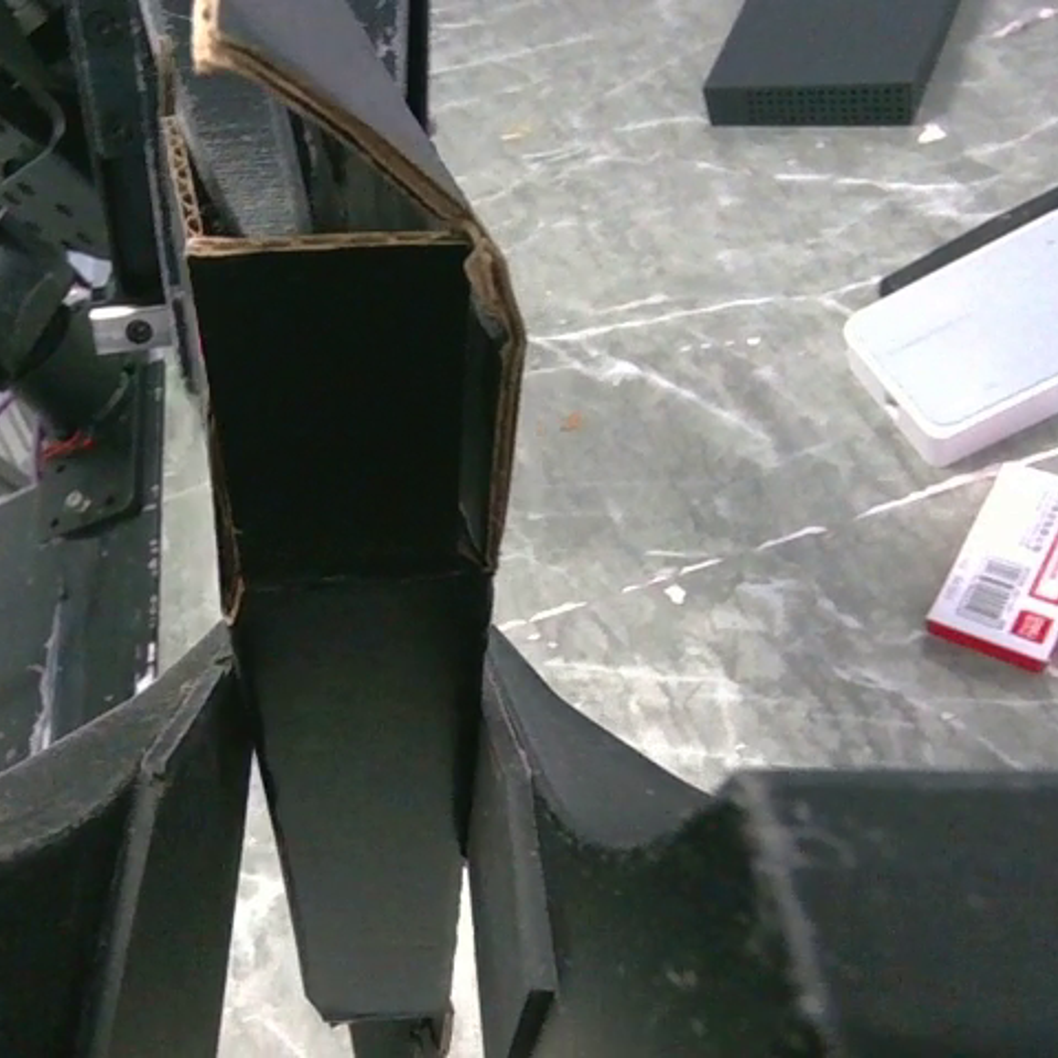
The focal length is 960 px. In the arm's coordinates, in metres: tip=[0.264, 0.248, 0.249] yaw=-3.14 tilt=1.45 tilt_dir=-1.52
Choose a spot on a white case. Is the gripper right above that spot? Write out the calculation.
White case: at (1026, 331)
Going straight down, the gripper lands at: (657, 914)
Error right in the picture ≈ 0.171 m
Error up in the picture ≈ 0.191 m
Picture right, in the arm's axes = (cos(yaw), sin(yaw)) = (cos(-3.14), sin(-3.14)) = (-1.000, -0.002)
Picture up, in the arm's axes = (-sin(yaw), cos(yaw)) = (0.002, -1.000)
Move = error right · picture right + error up · picture up = 0.171 · (-1.000, -0.002) + 0.191 · (0.002, -1.000) = (-0.171, -0.191) m
Target = tip + move = (0.264, 0.248) + (-0.171, -0.191) = (0.093, 0.057) m
Distance to move = √((-0.171)² + (-0.191)²) = 0.256 m
Lined up (within 0.02 m)? 0.256 ≥ 0.02, so no
